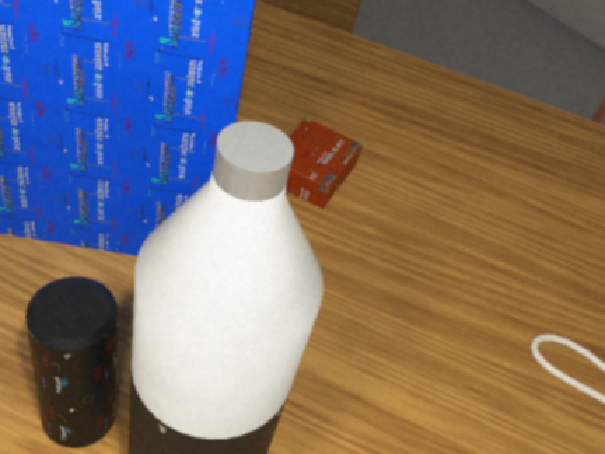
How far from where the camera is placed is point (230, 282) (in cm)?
27.8

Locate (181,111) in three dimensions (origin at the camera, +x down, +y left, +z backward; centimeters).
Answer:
(-8.4, 8.8, -48.9)

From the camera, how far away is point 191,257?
28.0 cm

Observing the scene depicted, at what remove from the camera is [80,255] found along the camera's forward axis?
23.47 inches

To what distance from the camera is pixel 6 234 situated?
595mm

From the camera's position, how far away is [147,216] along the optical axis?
1.869 ft

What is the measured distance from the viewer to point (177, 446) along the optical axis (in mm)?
355

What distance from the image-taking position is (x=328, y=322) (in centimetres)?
60.1

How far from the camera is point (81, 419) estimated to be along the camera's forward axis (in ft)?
1.48

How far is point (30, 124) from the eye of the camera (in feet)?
1.65

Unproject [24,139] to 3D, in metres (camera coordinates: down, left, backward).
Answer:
(-0.067, 0.214, -0.514)

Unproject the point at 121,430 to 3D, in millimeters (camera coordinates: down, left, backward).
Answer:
(148, 133, -498)
